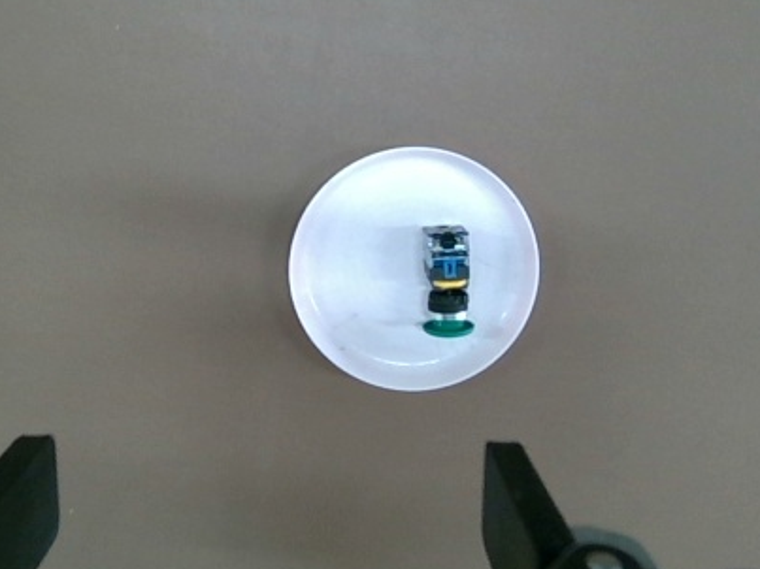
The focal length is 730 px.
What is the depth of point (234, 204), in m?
0.556
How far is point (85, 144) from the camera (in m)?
0.551
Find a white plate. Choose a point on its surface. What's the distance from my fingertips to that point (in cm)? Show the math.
Where the fingertips would meet: at (277, 458), depth ≈ 16.4 cm
White plate: at (355, 274), depth ≈ 55.4 cm
Ahead = object depth - fingertip depth = 55.4 - 16.4 = 39.0 cm
Right of the fingertips ≈ 3.4 cm
Down from the fingertips ≈ 0.2 cm
Straight-line distance = √(ahead² + right² + down²) = √(39.0² + 3.4² + 0.2²) = 39.1 cm
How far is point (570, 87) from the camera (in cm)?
54.2
